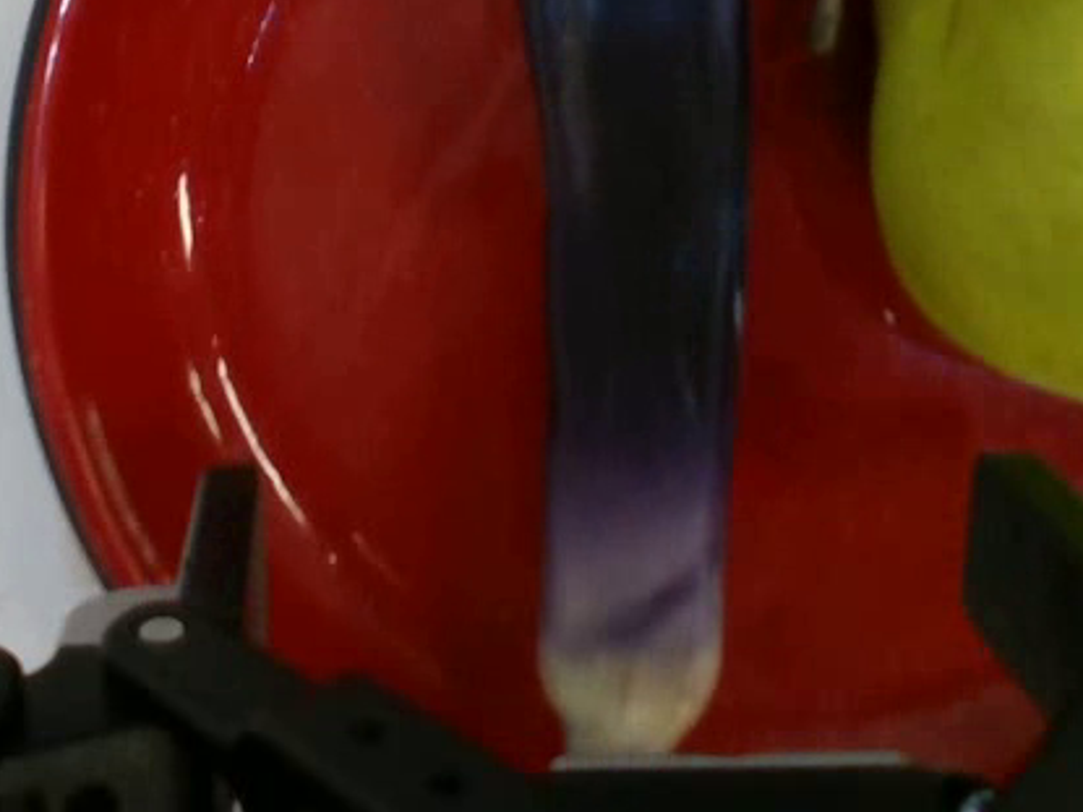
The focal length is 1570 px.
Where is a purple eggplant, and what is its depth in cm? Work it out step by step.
Pixel: (627, 126)
Edge pixels: (547, 182), (745, 173)
Apparent size = sqrt((745 - 547)^2 + (182 - 173)^2) = 198 px
True size ≈ 3.1 cm
Distance = focal length * true size / apparent size = 1570 * 3.1 / 198 = 24.6 cm
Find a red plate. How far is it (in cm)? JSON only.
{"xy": [317, 257], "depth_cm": 29.9}
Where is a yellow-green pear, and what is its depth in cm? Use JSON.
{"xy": [1021, 100], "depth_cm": 20.9}
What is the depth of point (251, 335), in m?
0.300
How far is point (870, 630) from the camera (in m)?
0.274
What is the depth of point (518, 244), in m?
0.291
